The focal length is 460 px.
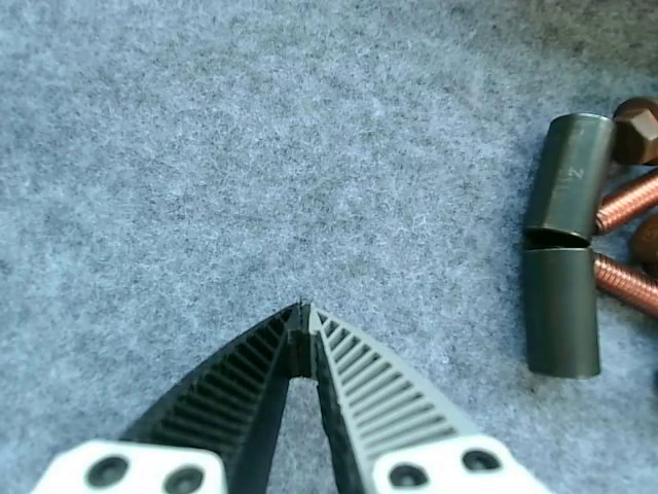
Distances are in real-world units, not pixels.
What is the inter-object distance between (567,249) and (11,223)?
0.150 metres

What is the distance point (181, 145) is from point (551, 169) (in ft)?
0.335

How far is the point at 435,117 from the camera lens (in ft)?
0.446

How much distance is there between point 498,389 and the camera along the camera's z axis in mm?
131

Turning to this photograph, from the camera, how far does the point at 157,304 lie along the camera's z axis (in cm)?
13.0

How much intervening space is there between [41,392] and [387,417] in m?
0.100

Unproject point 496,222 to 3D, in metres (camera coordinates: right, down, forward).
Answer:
(0.048, -0.007, 0.135)

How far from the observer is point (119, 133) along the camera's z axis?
133 millimetres

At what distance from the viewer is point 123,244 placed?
131 millimetres

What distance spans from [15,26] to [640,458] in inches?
8.61

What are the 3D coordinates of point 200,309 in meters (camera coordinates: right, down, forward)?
(-0.036, 0.018, 0.130)

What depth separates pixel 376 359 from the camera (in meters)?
0.100

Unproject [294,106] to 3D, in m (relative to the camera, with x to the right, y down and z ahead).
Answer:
(-0.010, -0.041, 0.135)

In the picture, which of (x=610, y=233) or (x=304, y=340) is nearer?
(x=304, y=340)

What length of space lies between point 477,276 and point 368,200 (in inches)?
1.50

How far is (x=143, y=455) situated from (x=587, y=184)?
0.116m

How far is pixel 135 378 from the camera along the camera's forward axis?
5.04 inches

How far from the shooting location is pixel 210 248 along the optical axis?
132 millimetres

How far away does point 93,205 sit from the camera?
132 millimetres
